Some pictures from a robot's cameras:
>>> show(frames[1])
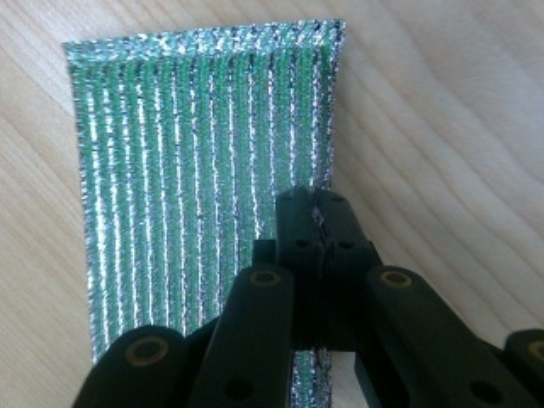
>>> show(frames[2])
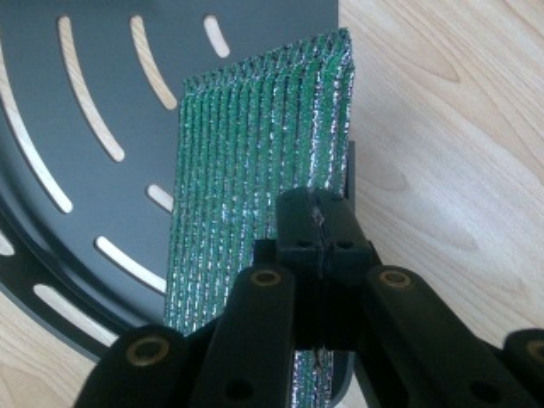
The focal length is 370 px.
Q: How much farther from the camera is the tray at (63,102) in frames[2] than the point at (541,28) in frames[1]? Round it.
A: 9 cm
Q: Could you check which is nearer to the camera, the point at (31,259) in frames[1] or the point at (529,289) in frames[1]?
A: the point at (529,289) in frames[1]
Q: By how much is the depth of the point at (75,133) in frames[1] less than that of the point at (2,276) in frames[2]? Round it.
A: 3 cm
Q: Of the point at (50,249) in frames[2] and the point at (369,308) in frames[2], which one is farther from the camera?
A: the point at (50,249) in frames[2]
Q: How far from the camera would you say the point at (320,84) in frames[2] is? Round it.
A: about 12 cm
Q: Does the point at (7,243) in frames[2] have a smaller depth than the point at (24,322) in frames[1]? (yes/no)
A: no
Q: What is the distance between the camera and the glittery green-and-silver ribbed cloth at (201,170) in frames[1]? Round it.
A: about 12 cm
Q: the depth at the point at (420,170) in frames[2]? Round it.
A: about 20 cm
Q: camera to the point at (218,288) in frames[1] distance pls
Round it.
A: about 13 cm
